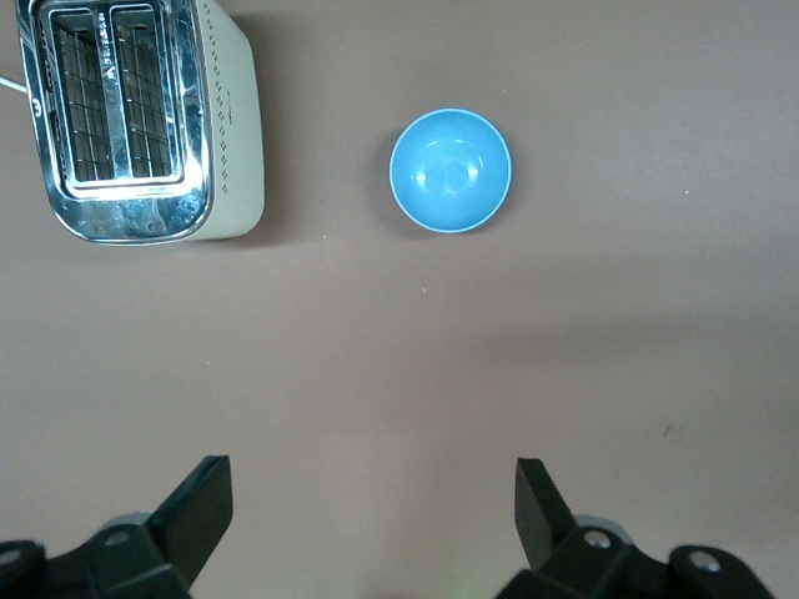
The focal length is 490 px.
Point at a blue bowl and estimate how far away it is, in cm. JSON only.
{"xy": [451, 159], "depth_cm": 56.4}
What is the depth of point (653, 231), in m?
0.593
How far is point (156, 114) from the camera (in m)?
0.449
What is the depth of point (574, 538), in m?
0.108
